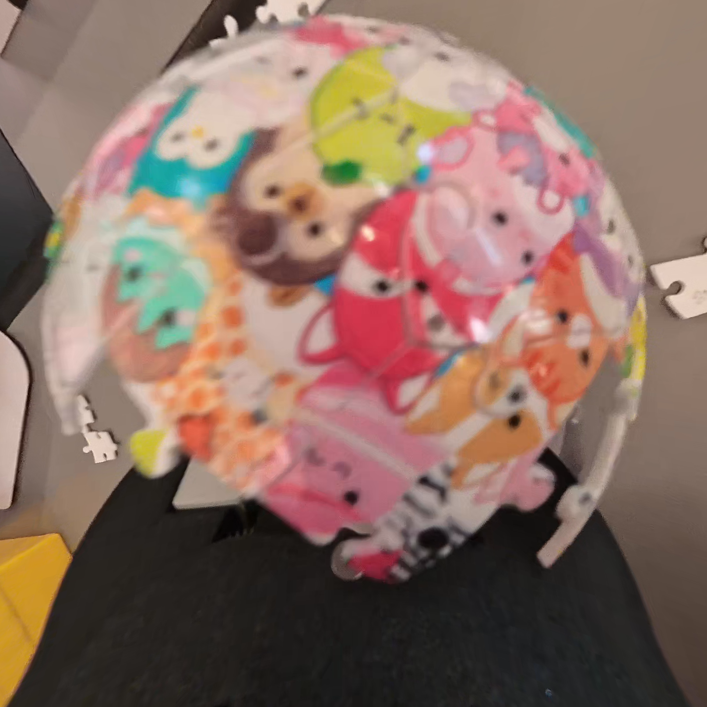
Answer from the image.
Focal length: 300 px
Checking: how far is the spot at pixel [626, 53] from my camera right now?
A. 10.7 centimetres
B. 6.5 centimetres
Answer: A
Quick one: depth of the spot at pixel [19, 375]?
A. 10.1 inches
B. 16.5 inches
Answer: A
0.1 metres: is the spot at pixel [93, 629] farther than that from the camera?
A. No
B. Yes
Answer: A
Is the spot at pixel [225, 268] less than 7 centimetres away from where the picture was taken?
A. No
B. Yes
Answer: B
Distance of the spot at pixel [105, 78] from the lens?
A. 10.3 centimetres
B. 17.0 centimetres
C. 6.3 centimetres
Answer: B
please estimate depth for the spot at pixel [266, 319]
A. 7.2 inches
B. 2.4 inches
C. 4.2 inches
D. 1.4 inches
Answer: D
